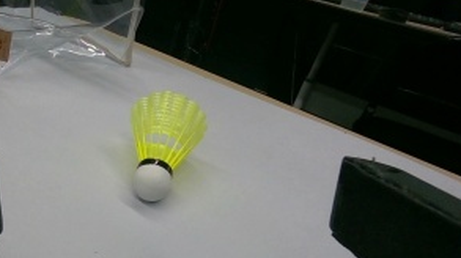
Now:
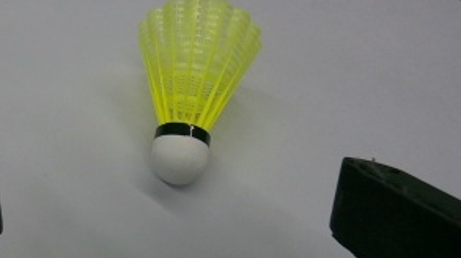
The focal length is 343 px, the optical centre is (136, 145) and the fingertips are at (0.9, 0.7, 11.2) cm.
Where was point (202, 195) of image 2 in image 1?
[168, 211]
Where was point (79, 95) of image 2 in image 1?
[86, 149]
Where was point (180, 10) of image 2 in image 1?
[157, 97]
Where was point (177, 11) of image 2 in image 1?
[155, 98]
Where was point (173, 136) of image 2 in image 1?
[149, 165]
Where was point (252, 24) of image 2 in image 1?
[201, 111]
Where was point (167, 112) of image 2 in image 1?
[145, 153]
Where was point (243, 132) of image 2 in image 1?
[196, 182]
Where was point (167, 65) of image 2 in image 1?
[147, 127]
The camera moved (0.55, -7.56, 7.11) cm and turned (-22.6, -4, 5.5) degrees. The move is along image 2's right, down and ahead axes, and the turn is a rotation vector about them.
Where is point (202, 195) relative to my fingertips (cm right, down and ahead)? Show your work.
In image 1: (168, 211)
Lens distortion: small
Without the rotation = (168, 211) rotated by (22.6, 4, -5.5) degrees = (192, 69)
Disparity in y = 69 - 195 = -126 px
Pixels from centre = 69 - 145 = -76 px
Depth = (focal length · move down - pixels from centre · move ahead) / disparity = (343 · (-7.56) - (-76) · 7.11) / (-126) = (-2593.08 - (-540.36)) / (-126) = -2052.72 / (-126) = 16.3 cm
Right of the camera = (x - centre x) · depth / focal length = (202 - 136) · 16.3 / 343 = 3.1 cm
Down from the camera = (y - centre y) · depth / focal length = (195 - 145) · 16.3 / 343 = 2.4 cm
From the fingertips = (right, down, depth) - fingertips = (3.1, 2.4, 16.3) - (0.9, 0.7, 11.2) = (2.2, 1.7, 5.1) cm
Is that point where the fingertips would close? no
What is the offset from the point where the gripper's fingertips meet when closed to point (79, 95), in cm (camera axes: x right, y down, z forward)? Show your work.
In image 1: (86, 149)
Lens distortion: small
Without the rotation = (86, 149) rotated by (22.6, 4, -5.5) degrees = (102, 12)
Disparity in y = 12 - 95 = -83 px
Pixels from centre = 12 - 145 = -133 px
Depth = (focal length · move down - pixels from centre · move ahead) / disparity = (343 · (-7.56) - (-133) · 7.11) / (-83) = (-2593.08 - (-945.63)) / (-83) = -1647.45 / (-83) = 19.8 cm
Right of the camera = (x - centre x) · depth / focal length = (79 - 136) · 19.8 / 343 = -3.3 cm
Down from the camera = (y - centre y) · depth / focal length = (95 - 145) · 19.8 / 343 = -2.9 cm
From the fingertips = (right, down, depth) - fingertips = (-3.3, -2.9, 19.8) - (0.9, 0.7, 11.2) = (-4.2, -3.6, 8.6) cm
Is that point where the fingertips would close? no
